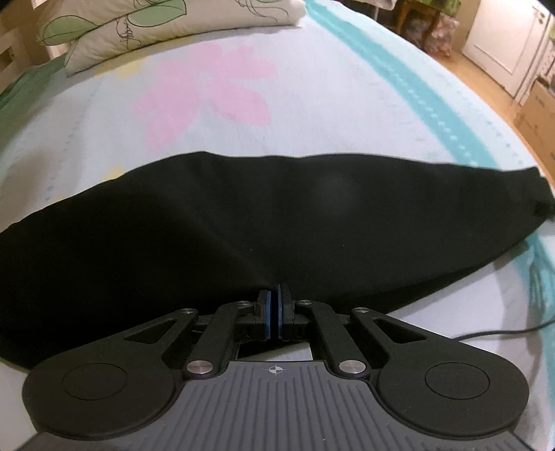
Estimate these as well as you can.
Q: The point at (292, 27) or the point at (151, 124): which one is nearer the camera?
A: point at (151, 124)
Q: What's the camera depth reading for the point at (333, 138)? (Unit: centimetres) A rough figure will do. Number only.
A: 33
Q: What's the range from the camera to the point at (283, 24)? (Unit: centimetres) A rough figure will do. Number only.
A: 54
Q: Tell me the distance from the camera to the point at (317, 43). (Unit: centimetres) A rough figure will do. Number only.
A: 49
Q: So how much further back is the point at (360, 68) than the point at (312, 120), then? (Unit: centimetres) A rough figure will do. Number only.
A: 10
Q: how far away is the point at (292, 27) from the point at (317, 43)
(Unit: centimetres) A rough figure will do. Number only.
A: 13
